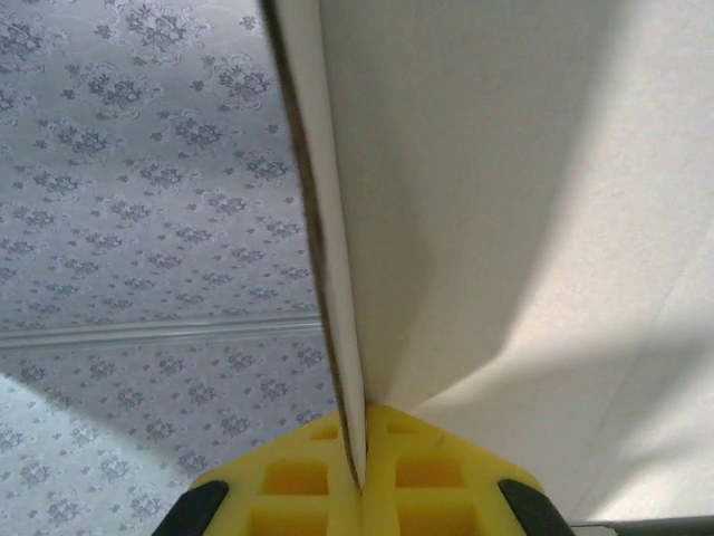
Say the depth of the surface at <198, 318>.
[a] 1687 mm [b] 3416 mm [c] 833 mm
[c]
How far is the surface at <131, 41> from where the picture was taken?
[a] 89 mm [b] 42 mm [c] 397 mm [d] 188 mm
[c]
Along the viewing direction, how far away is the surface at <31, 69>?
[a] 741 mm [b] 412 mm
[b]
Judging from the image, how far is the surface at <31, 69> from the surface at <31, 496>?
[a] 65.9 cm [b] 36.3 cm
[a]
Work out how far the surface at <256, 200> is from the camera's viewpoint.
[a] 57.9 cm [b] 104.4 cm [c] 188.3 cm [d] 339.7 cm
[a]
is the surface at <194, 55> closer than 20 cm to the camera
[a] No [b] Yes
[a]
